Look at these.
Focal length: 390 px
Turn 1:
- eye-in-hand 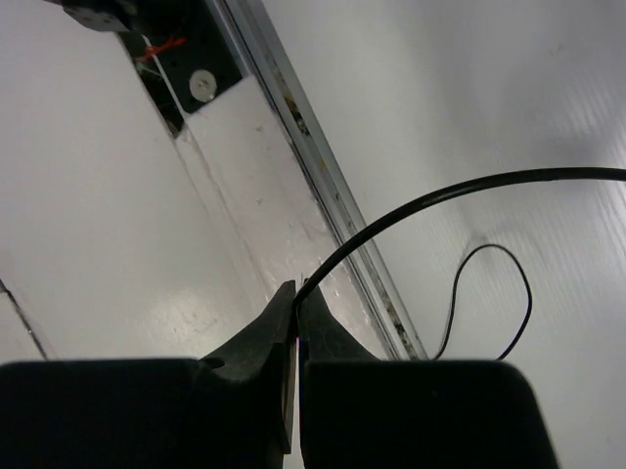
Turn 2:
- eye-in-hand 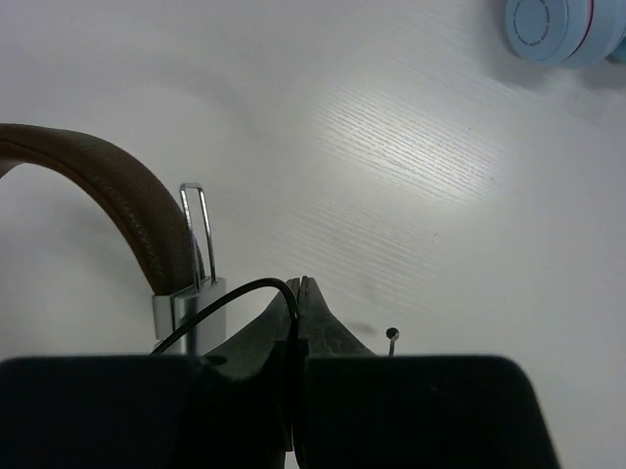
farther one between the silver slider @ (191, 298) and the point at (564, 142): The point at (564, 142).
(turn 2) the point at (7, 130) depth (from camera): 13 centimetres.
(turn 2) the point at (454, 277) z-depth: 32 centimetres.
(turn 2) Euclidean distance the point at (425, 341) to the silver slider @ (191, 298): 24 centimetres.
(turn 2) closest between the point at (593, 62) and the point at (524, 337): The point at (593, 62).
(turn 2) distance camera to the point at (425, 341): 32 centimetres.
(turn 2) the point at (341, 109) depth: 30 centimetres.
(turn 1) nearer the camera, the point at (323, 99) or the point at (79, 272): The point at (323, 99).
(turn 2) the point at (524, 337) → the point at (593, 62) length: 22 centimetres.
